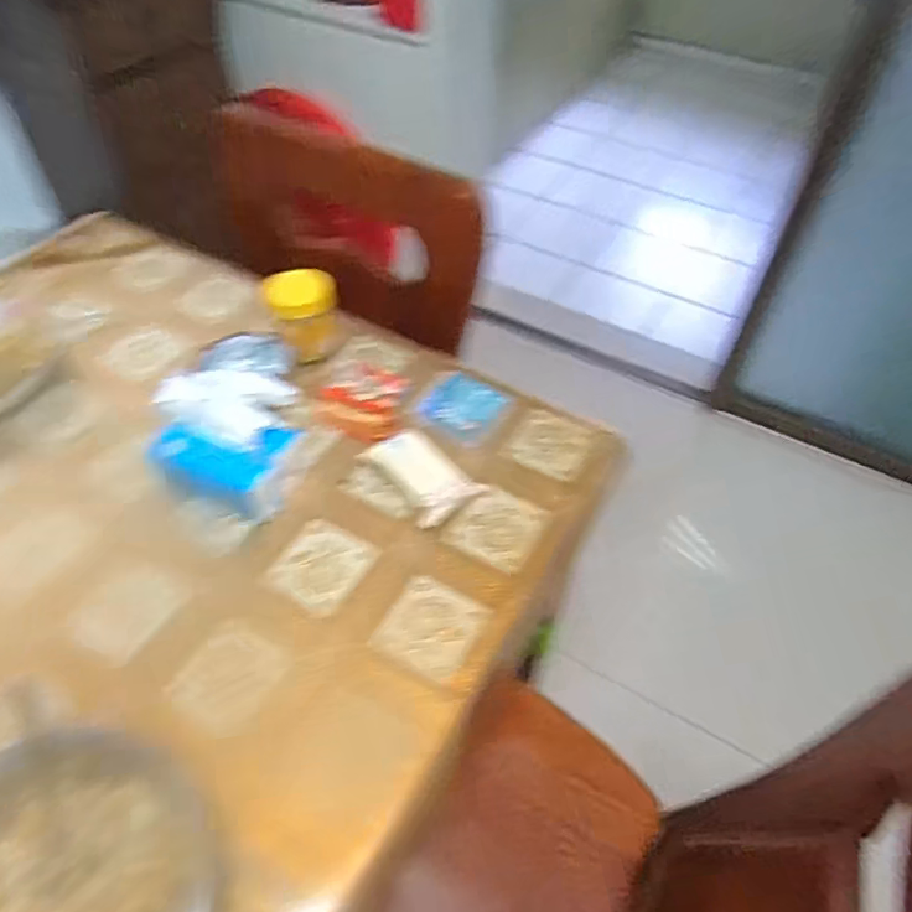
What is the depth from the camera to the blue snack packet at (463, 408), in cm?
75.6
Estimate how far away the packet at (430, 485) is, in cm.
69.2
